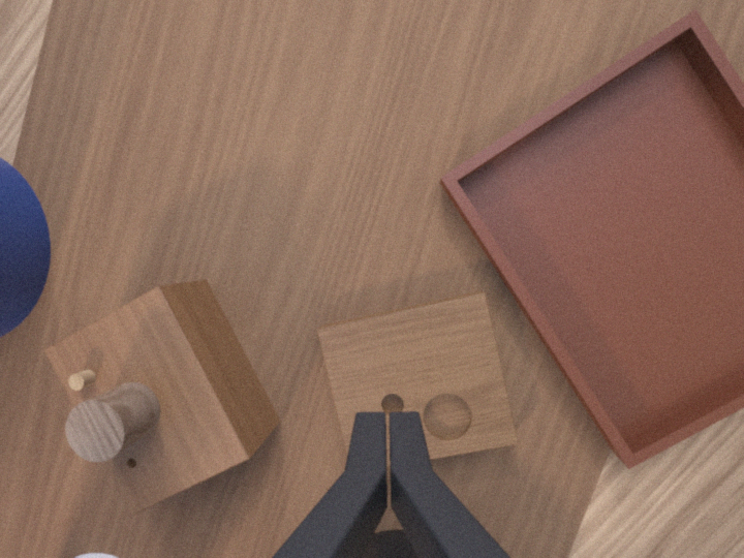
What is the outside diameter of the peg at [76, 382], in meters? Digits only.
0.007
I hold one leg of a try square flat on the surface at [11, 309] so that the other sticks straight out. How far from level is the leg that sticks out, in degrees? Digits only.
3
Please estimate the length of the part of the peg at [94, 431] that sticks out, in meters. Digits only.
0.023
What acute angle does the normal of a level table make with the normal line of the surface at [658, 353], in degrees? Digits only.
0
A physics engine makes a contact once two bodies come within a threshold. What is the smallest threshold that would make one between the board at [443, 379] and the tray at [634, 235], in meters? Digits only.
0.010
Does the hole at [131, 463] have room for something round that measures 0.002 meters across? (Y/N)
Y
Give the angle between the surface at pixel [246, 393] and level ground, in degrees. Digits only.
90
